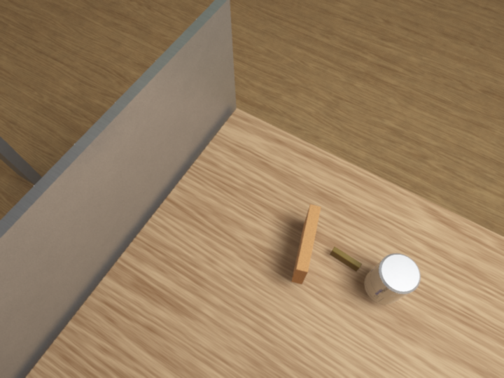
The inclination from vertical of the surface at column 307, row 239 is 90 degrees.
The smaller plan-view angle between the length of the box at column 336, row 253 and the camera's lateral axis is 35 degrees.
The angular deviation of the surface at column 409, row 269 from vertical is 90 degrees.
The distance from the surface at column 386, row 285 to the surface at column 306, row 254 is 15.0 cm.
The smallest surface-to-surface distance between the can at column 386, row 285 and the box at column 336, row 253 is 2.1 cm.
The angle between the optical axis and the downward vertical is 27 degrees.
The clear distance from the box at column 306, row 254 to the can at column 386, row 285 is 12.2 cm.
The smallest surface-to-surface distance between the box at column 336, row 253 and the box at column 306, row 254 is 4.4 cm.
